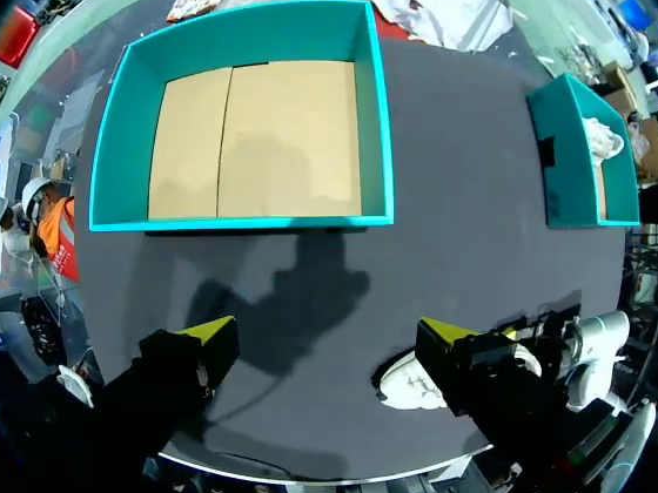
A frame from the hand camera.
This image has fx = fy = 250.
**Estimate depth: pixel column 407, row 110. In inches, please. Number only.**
13.7

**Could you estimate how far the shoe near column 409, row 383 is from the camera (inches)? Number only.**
12.6

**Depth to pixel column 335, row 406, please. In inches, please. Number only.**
15.0

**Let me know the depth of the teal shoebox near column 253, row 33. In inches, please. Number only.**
9.8

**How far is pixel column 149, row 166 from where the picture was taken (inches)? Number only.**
13.1

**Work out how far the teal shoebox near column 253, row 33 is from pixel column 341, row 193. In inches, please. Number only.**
11.1

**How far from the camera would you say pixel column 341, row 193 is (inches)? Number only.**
13.7

